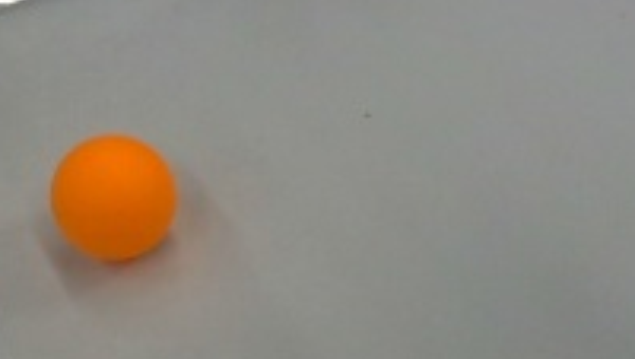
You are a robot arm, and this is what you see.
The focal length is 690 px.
(1) Tell me if the spot at (525, 112) is beyond 30 in from the camera. Yes or no?
Solution: no
(2) Compared with the spot at (306, 255), is the spot at (223, 96) closer to the camera? Yes or no?
Solution: no
(3) What depth would a depth sensor at the camera report for the spot at (242, 236)? A rough figure will do.
Solution: 9 in
(4) In the actual world, the spot at (153, 81) is how far from the spot at (588, 77)? A rough figure will do.
Solution: 7 in
(5) Next: depth of the spot at (588, 77) minus depth of the spot at (84, 125). A rough figure will do.
Solution: 2 in
